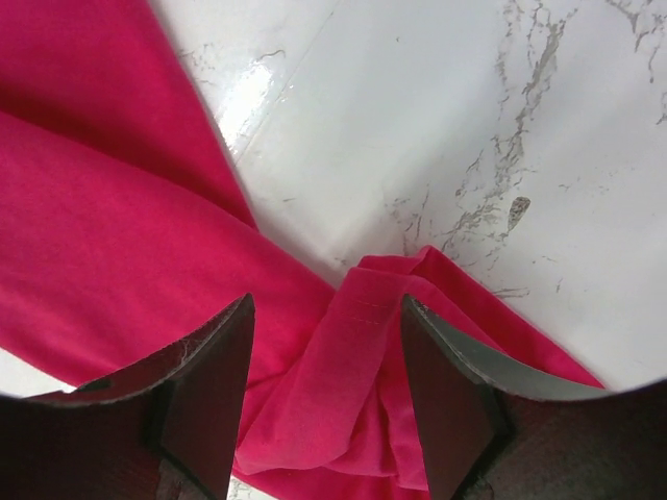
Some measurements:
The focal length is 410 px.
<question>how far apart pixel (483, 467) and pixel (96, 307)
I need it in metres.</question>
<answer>0.180 m.</answer>
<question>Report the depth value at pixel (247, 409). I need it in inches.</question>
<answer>7.8 in.</answer>
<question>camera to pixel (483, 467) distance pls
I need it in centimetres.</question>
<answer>7.0 cm.</answer>
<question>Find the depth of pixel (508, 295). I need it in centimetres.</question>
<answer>18.9 cm.</answer>
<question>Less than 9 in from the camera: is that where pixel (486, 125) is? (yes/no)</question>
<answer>Yes.</answer>
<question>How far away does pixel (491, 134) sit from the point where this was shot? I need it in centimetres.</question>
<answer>16.8 cm.</answer>
